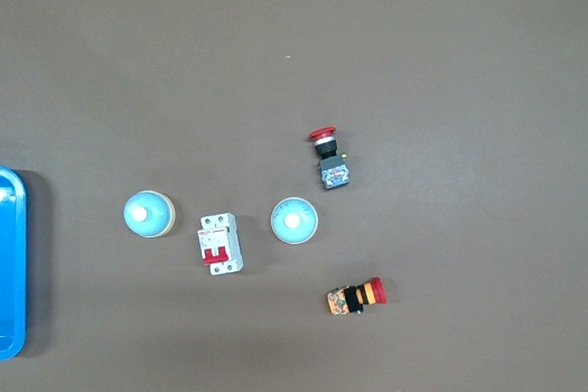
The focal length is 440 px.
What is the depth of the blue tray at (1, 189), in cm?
59.5
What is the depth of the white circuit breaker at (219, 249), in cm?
56.5
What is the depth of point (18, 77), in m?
0.583
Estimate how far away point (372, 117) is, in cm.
59.3
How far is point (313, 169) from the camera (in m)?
0.599
